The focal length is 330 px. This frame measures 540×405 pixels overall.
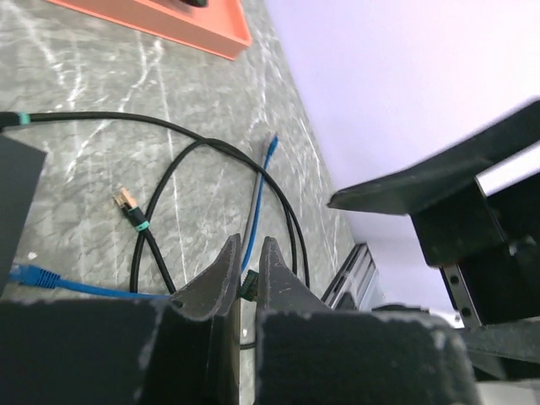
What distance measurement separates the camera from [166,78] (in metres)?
0.40

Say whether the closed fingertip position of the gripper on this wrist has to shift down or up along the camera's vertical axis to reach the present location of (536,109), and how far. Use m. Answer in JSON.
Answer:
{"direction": "up", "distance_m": 0.067}

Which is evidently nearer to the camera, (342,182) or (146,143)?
(146,143)

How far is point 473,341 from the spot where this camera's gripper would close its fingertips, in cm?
10.5

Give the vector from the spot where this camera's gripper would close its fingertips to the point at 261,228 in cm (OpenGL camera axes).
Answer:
(-0.5, -1.6, -33.0)

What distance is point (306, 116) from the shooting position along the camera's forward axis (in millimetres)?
715

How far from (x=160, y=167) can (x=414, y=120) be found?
1.741ft

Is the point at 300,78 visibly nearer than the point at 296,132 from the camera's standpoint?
No

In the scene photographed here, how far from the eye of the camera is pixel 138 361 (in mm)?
30

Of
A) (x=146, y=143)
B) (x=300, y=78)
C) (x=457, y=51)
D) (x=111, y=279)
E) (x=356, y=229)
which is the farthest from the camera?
(x=356, y=229)

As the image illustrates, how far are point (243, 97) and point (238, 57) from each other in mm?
75

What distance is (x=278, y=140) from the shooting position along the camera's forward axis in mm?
589

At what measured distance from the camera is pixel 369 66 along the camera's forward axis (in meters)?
0.67

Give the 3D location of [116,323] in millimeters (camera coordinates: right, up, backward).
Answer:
(-15, -12, -32)

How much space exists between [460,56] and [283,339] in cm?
72.3

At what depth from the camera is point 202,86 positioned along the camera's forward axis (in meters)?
0.45

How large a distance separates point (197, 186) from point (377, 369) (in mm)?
380

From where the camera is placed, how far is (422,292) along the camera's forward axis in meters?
0.79

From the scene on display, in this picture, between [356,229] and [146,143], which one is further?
[356,229]

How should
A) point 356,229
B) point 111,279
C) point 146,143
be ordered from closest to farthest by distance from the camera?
point 111,279 → point 146,143 → point 356,229

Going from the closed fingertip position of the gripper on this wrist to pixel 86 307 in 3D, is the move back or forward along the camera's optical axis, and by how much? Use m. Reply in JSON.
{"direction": "back", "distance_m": 0.116}

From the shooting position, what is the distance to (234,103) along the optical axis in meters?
0.50

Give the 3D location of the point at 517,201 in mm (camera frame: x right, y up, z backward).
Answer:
(145, 2, -190)

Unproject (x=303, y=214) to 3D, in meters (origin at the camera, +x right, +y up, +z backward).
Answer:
(0.062, -0.018, -0.594)

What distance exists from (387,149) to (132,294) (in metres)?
0.60

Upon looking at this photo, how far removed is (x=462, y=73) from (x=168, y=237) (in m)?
0.60

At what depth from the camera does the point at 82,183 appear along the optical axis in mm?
283
